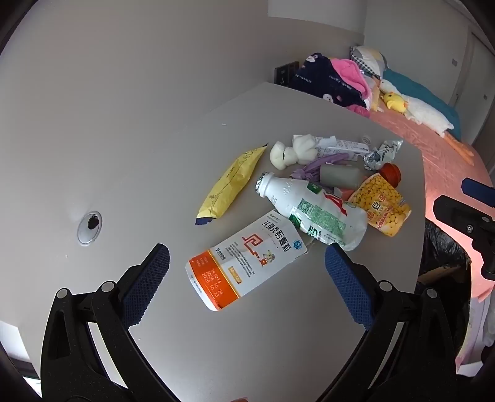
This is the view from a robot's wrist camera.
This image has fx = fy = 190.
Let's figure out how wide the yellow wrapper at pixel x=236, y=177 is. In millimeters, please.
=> 31 mm.
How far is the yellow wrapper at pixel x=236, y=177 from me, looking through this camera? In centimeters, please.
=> 25.1 cm.
